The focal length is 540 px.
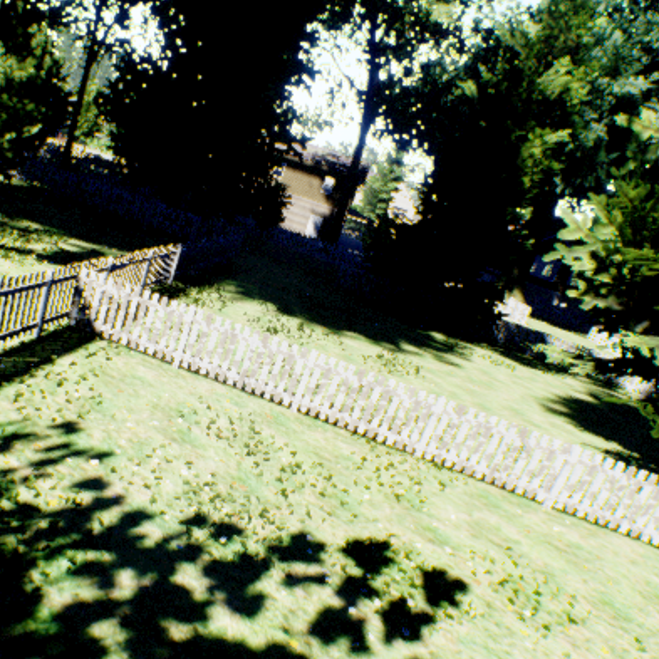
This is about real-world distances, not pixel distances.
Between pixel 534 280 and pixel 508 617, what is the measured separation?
55.1m

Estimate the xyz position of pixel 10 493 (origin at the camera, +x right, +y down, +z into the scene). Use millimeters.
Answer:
(-3441, 1782, 5347)

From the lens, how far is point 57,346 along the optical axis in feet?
30.6

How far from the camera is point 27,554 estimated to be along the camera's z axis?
15.8 feet

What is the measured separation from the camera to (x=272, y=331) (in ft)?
51.4

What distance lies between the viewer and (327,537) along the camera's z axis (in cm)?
705

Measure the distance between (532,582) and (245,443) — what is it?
4.49 metres

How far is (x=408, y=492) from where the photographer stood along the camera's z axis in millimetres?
9157

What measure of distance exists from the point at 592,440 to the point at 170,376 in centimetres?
1271

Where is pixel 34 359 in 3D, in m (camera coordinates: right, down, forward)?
(-5.04, 0.52, 8.51)

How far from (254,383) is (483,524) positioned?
4.65 meters

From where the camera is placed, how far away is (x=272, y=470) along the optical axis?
26.6ft

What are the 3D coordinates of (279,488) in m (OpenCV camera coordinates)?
(-0.76, 2.30, 7.70)

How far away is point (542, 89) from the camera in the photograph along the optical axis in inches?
952

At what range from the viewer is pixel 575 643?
23.1 ft

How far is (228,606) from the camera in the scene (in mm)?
5271

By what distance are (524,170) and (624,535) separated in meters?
17.3

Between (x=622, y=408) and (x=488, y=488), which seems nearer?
(x=488, y=488)

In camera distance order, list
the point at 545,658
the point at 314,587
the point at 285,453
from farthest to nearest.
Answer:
the point at 285,453 → the point at 545,658 → the point at 314,587

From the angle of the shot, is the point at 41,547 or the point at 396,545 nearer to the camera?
the point at 41,547

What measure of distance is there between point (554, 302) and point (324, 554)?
56960 mm

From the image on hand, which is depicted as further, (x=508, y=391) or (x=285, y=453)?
(x=508, y=391)

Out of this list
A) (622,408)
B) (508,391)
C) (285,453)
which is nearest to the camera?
(285,453)
